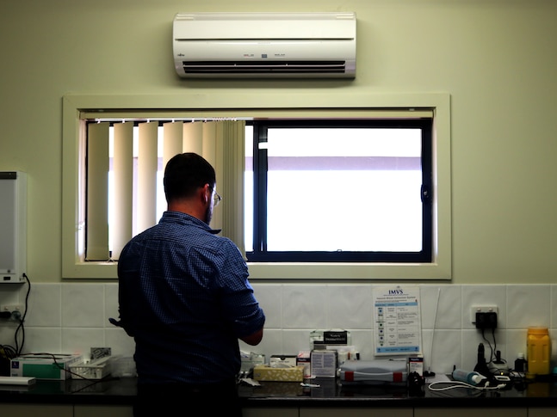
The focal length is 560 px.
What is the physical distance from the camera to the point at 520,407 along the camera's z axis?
2278 mm

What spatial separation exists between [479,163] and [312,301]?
1113 mm

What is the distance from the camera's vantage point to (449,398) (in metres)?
2.29

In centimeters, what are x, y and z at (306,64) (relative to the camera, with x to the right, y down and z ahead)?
(14, -73, 282)

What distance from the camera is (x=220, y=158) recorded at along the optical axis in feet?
9.72

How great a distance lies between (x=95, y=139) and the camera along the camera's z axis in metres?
3.06

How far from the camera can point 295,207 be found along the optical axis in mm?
3047

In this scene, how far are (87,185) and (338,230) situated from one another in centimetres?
137

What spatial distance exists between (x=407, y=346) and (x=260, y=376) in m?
0.76

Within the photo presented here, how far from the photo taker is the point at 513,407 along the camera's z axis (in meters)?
2.28

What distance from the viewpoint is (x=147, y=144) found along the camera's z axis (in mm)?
3021

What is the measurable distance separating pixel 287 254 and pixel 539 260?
4.29 ft

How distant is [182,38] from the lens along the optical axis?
2835 millimetres

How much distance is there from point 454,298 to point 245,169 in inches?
50.3

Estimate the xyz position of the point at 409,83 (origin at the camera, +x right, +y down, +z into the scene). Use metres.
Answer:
(0.68, -0.65, 2.85)

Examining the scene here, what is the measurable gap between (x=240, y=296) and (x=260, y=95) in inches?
49.8

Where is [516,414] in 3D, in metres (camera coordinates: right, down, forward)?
(1.00, 0.87, 2.28)

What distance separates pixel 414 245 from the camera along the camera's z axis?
298 centimetres
